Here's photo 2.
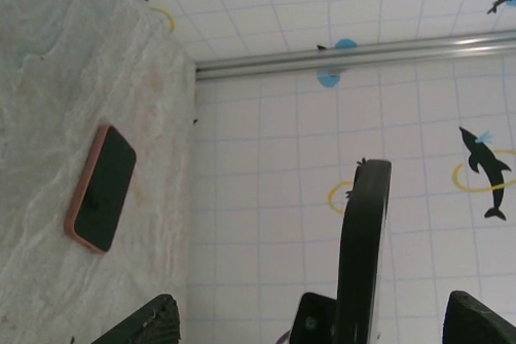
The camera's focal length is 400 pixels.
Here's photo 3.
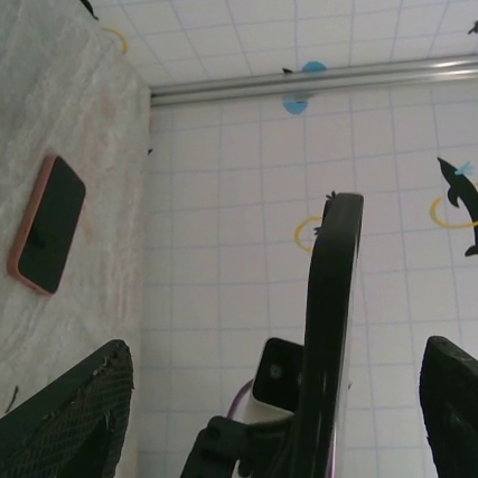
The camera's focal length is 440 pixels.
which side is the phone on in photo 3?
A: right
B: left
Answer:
A: right
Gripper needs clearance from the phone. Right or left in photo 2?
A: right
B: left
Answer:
B: left
